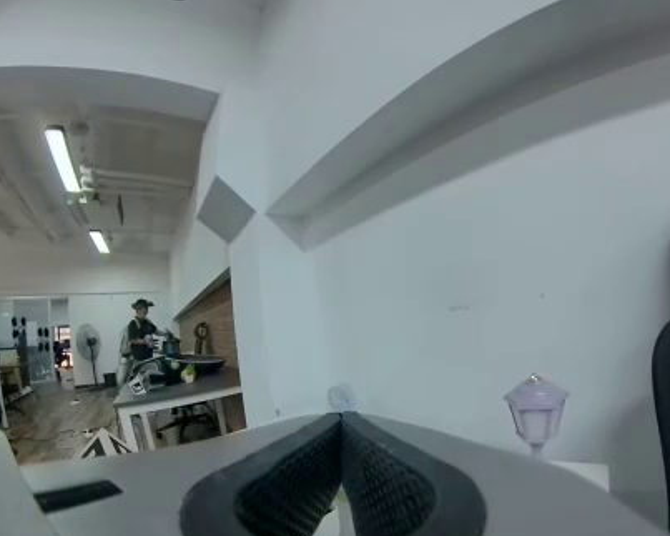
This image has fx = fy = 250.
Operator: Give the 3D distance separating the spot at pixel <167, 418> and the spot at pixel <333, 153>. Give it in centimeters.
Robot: Roughly 328.8 cm.
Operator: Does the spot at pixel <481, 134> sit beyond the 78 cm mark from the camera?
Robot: No.
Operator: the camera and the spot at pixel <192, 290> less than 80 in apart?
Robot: No.
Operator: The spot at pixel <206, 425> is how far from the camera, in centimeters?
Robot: Roughly 243.9 cm.
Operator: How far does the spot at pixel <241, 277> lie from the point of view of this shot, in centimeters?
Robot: Roughly 106.3 cm.
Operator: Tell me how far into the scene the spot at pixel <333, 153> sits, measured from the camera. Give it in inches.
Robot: Roughly 25.9 in.
